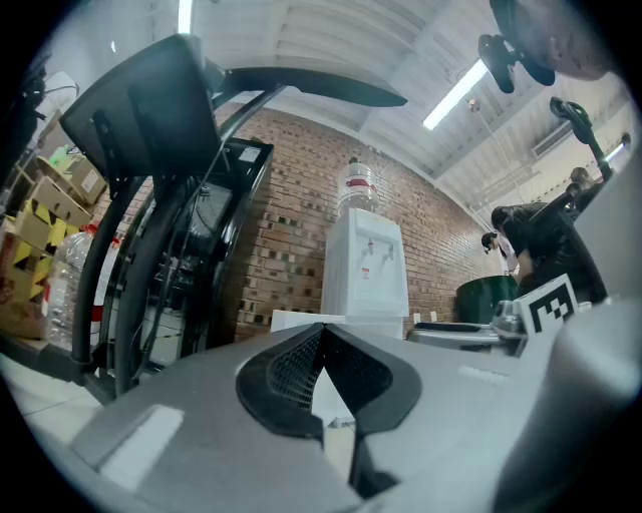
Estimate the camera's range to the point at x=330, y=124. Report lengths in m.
1.578 m
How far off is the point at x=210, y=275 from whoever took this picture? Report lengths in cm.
32.7 cm
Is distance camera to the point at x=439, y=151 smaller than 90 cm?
no
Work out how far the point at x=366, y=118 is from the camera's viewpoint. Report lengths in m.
1.603 m
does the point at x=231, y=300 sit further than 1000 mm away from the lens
no
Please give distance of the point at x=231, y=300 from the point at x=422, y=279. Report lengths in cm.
143.1 cm
